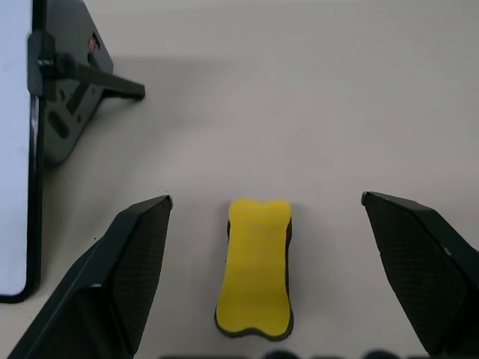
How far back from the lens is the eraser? 15 cm
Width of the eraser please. 3 cm
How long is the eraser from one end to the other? 7 cm
